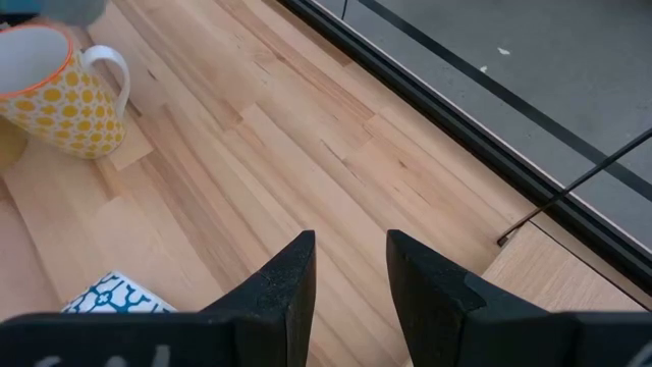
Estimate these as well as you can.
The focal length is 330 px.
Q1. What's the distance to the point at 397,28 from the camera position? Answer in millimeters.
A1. about 1700 millimeters

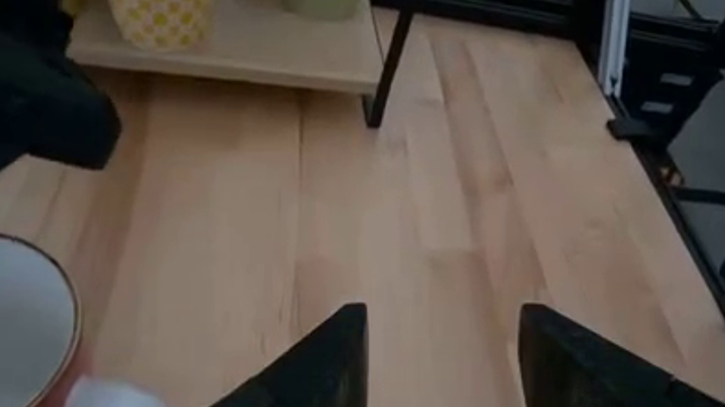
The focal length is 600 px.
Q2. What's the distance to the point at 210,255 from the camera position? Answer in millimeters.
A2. about 397 millimeters

